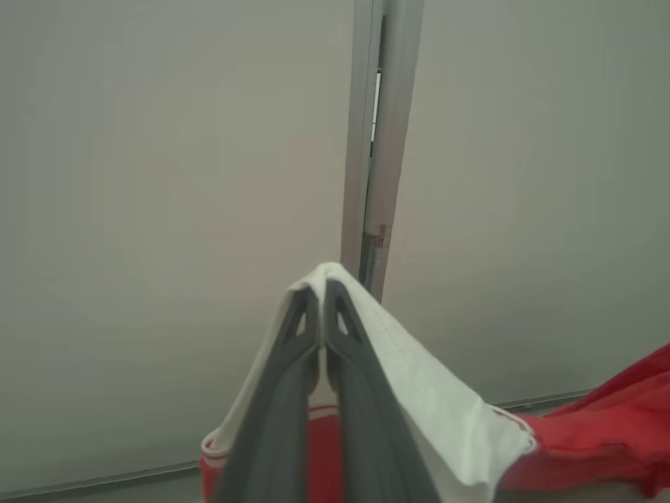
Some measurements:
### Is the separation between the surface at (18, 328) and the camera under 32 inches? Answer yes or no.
yes

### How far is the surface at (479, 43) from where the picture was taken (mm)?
403 millimetres or so.

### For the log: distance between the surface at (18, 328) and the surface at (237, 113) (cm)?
Around 37.2 centimetres, point to point.

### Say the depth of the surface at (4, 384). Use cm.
Around 41.9 centimetres.

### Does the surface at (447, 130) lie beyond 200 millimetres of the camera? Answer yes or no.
yes

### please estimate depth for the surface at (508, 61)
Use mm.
Depth: 421 millimetres.

